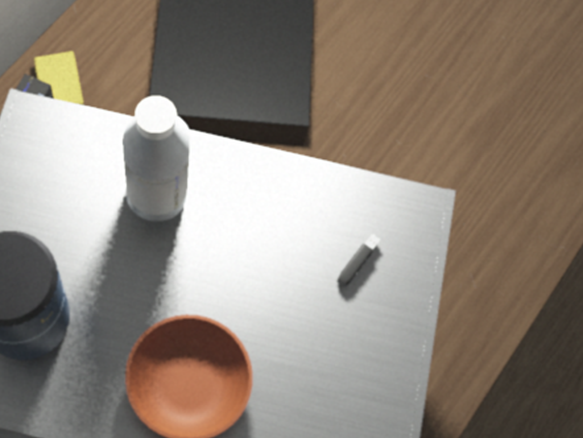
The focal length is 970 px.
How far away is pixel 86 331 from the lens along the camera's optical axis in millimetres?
799

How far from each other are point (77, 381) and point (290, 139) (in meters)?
0.637

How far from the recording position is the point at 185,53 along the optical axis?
1.328 metres

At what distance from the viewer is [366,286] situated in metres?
0.845

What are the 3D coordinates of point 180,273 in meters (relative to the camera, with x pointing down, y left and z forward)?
(0.047, 0.095, 0.828)

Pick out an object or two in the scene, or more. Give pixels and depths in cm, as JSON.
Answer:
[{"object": "sponge", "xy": [61, 77], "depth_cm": 132.3}, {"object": "bowl", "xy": [189, 377], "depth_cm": 79.2}, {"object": "bottle", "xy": [156, 160], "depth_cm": 74.1}, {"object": "can", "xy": [15, 294], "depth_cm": 69.2}]

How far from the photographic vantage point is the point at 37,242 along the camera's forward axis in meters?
0.710

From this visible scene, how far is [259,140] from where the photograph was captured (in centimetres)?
135.3

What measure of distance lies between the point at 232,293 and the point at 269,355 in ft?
0.201

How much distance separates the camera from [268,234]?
0.852 meters

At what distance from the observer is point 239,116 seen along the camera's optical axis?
130.1cm

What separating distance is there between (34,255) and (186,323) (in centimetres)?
14.8

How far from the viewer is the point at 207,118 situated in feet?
4.253

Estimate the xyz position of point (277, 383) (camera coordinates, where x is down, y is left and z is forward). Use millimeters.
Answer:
(135, 12, 804)
